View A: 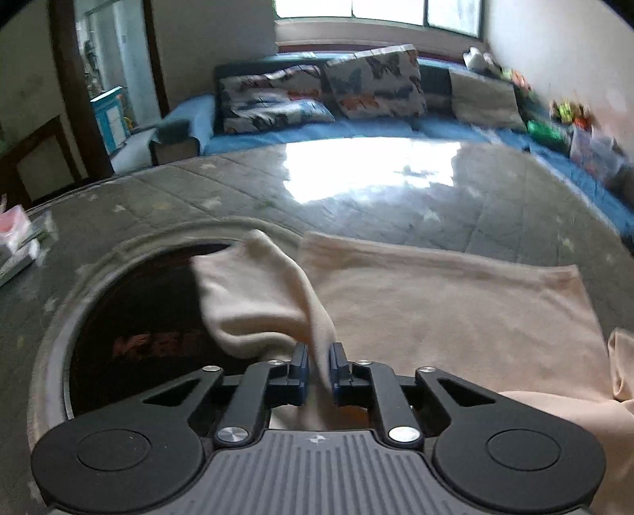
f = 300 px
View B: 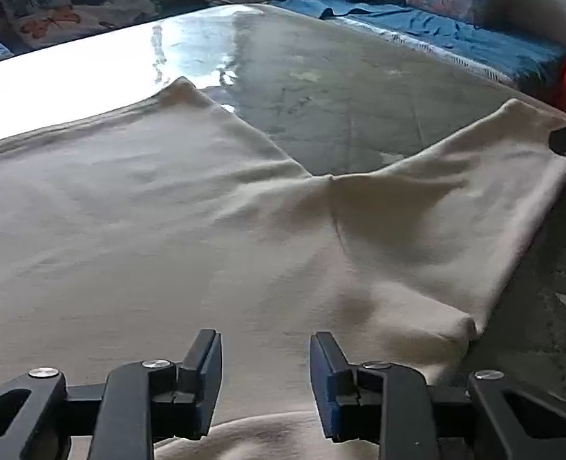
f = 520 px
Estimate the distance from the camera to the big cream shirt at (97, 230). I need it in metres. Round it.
0.26 m
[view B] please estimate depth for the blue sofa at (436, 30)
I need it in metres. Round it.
1.67 m
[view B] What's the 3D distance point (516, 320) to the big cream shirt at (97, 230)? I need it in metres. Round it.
0.21 m
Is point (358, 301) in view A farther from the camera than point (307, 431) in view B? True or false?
true
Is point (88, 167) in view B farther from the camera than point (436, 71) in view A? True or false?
false
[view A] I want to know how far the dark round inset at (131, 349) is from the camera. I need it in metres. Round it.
0.19 m
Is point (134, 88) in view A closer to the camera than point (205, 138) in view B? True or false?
false
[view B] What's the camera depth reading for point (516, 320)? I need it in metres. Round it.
0.21 m
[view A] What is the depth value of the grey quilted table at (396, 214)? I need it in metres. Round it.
0.29 m
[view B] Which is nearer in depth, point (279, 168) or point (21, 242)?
point (21, 242)
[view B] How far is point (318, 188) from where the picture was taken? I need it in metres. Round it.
0.26 m
